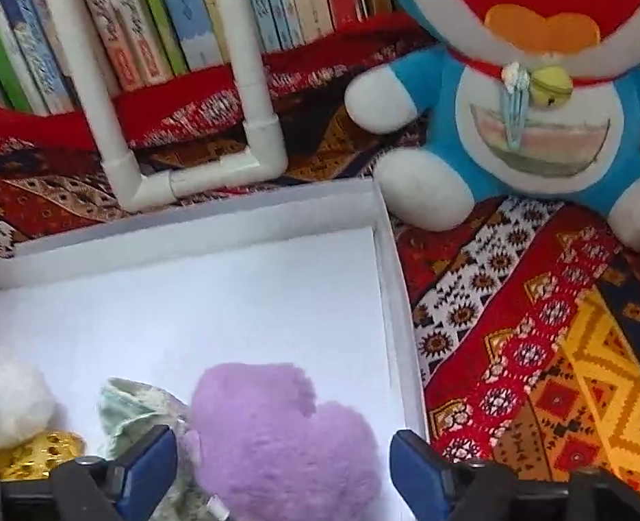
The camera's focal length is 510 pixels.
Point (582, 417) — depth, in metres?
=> Roughly 0.195 meters.
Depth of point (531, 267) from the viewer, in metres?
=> About 0.265 meters from the camera.
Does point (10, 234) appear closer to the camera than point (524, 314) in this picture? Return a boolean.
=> False
